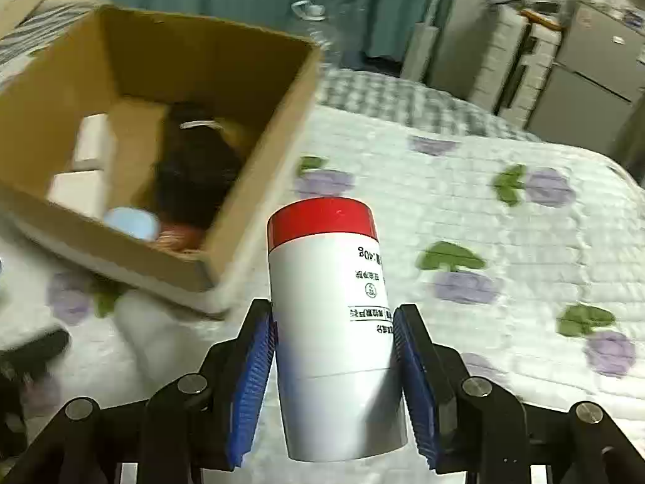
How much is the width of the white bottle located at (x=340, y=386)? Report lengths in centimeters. roughly 3.0 cm
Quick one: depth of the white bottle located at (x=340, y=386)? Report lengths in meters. roughly 0.090 m
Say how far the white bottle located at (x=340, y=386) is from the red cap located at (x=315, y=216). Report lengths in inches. roughly 1.8 in
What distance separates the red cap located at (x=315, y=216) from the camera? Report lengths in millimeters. roughly 103 mm
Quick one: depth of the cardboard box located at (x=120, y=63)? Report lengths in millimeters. roughly 315 mm
